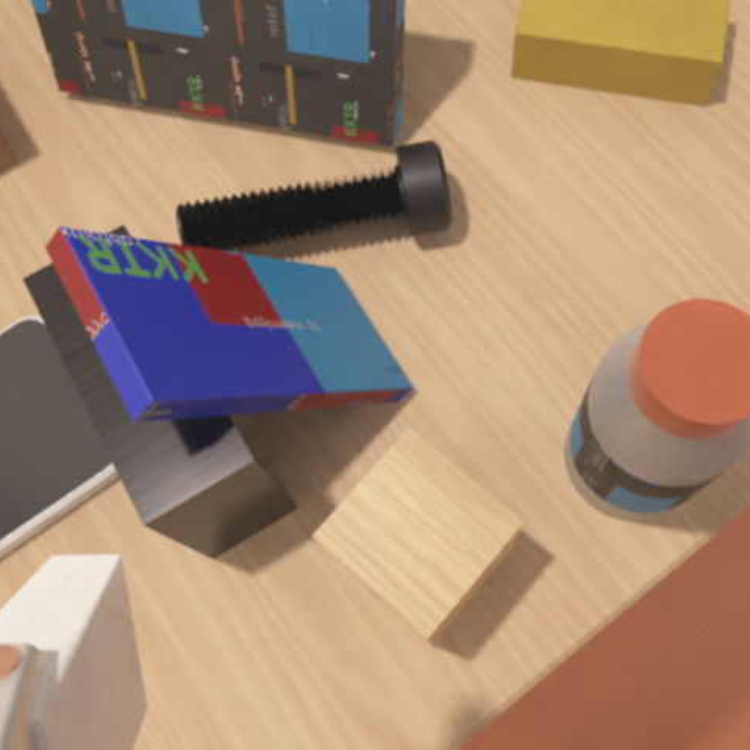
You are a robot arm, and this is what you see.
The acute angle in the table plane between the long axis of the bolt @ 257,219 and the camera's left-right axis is 9 deg.
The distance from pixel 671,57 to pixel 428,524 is 187 millimeters.
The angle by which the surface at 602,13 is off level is 0 deg.
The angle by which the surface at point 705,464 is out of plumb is 25 deg.
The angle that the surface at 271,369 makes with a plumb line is 35 deg.
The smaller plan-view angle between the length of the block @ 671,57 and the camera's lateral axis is 14 deg.
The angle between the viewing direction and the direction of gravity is 20 deg.
